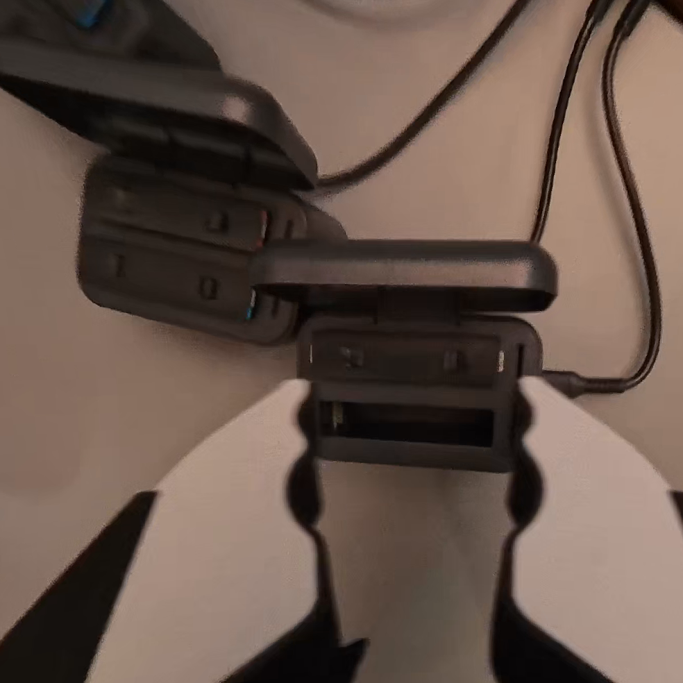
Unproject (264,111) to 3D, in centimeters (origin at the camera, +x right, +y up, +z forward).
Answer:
(-1.6, 5.1, 14.1)

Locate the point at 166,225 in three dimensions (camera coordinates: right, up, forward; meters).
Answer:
(-0.050, 0.033, 0.185)

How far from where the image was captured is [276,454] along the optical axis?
0.10m

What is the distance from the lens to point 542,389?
0.380 ft

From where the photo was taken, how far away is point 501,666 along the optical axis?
0.224ft

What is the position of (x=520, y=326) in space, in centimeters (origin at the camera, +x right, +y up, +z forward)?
(5.4, 0.4, 16.0)

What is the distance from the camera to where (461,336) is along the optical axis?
16.1 centimetres

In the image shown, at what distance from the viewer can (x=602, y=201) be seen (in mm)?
199

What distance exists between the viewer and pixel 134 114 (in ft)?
0.55

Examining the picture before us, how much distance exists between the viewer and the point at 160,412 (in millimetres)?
252

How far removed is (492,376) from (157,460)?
0.529 feet

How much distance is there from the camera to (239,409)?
242 mm

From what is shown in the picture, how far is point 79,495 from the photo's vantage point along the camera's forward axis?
26.6 centimetres
